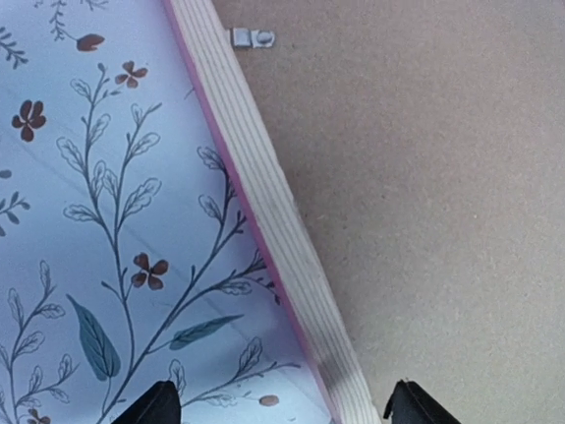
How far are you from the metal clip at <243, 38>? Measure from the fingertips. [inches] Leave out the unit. 5
